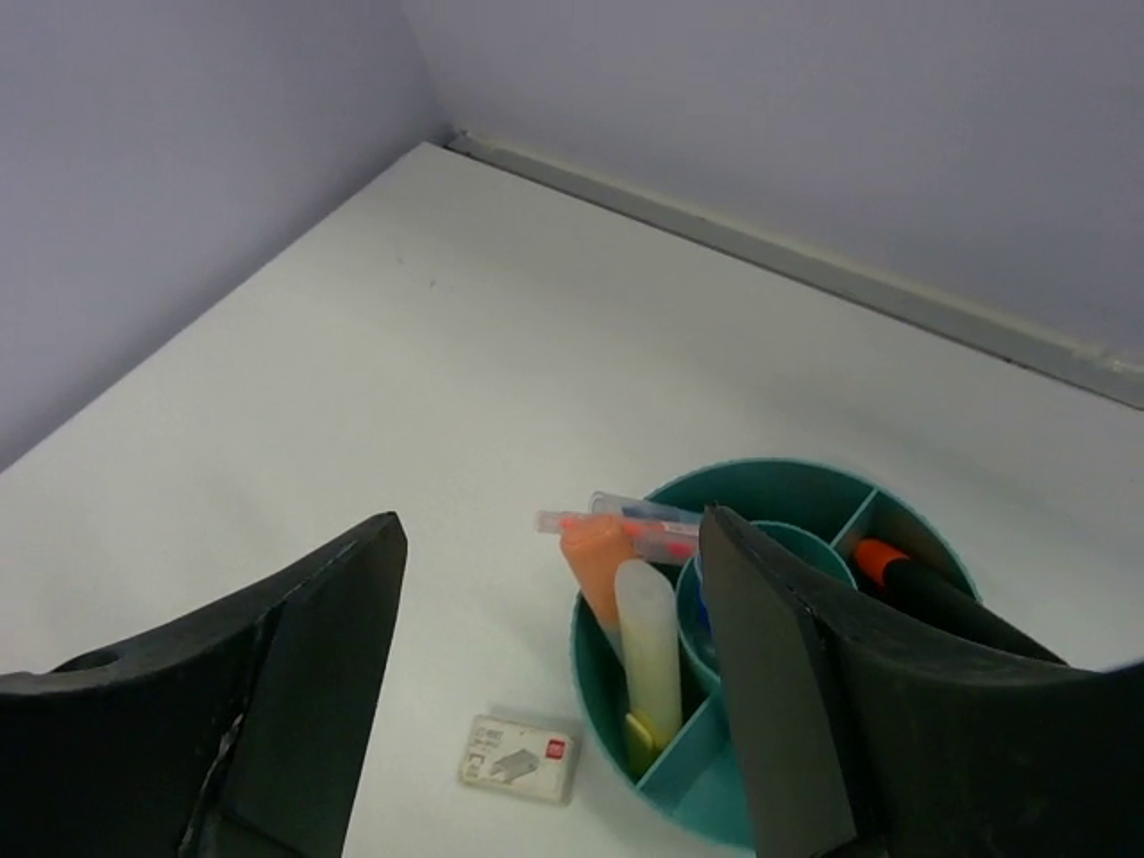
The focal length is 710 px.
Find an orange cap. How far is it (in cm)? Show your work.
Location: (594, 544)
Edges: (579, 581), (635, 553)
Apparent span = √((635 - 579)² + (581 - 553)²) = 63 px
Real span ≈ 2.3 cm
Depth = focal length · real span / apparent span = 710 · 2.3 / 63 = 25.9 cm
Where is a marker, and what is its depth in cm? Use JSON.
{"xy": [916, 588], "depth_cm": 23.9}
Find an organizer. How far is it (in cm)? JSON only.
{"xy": [692, 785], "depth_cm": 28.8}
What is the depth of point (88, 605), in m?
0.469
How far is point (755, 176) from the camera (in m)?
0.508
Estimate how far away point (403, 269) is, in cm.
60.3
